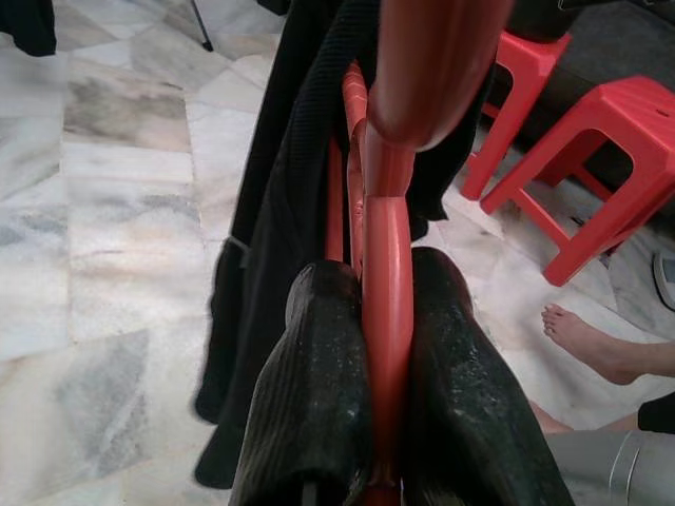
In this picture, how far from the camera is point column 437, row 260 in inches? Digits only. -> 3.1
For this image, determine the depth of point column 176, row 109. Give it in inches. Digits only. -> 47.2
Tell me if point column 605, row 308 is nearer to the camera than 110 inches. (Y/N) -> Y
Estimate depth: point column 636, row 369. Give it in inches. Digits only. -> 32.1
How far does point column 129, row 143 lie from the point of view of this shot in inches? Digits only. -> 42.5
